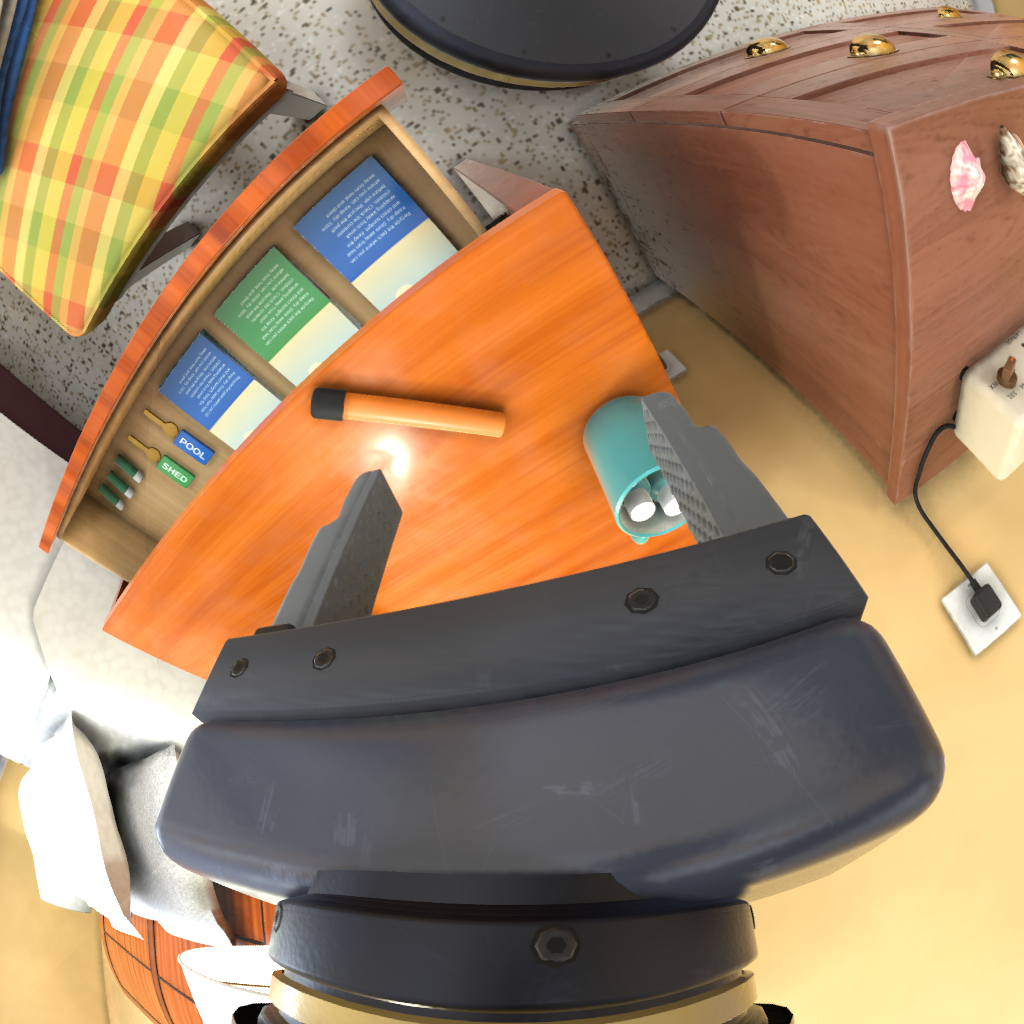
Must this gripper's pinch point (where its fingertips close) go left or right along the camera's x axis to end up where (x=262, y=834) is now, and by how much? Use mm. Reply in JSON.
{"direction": "left", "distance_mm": 33}

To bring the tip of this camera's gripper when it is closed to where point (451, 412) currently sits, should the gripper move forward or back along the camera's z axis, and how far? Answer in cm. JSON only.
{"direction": "forward", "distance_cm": 19.2}

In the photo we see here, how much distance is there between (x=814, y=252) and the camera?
34.8 cm

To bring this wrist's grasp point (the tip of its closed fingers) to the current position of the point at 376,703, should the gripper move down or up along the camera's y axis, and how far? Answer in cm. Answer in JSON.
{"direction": "down", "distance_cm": 4.5}

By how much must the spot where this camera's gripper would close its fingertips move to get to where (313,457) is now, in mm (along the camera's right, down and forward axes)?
(-168, -28, 213)

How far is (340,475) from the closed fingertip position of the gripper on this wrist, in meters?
0.277

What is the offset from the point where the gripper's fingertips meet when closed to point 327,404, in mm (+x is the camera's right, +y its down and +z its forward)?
(-134, -60, 160)

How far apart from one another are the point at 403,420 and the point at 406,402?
0.045ft

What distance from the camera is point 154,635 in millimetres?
506

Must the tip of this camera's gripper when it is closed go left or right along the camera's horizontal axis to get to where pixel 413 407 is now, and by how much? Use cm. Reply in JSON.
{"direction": "left", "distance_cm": 7.4}

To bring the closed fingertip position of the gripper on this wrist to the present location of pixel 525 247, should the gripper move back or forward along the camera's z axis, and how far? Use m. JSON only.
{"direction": "forward", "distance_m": 0.124}

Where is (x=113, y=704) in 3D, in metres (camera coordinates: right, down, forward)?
(-0.672, 0.325, 0.535)

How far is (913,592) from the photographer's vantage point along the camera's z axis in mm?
407

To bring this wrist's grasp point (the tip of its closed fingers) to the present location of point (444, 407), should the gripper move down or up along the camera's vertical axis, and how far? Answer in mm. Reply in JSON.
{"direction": "up", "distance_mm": 61}

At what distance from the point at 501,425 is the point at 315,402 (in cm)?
14.3

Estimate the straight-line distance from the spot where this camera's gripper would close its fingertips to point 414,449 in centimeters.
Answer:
24.5

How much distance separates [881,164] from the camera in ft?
0.580

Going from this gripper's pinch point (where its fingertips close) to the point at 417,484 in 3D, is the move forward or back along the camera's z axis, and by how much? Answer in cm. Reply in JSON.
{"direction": "forward", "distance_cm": 25.6}

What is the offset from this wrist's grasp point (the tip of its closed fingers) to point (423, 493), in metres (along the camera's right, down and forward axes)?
(-0.081, 0.002, 0.265)
